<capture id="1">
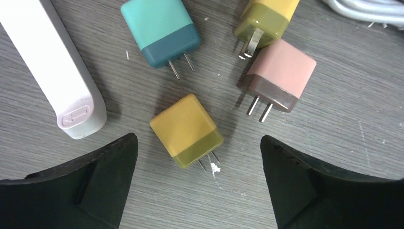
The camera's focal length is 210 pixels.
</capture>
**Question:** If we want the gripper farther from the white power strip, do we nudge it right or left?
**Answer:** right

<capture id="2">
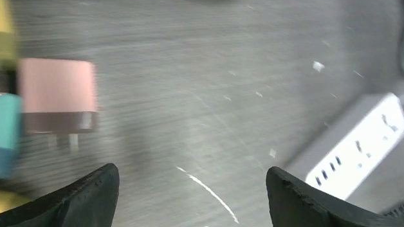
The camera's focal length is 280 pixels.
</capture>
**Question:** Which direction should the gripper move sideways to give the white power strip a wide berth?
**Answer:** left

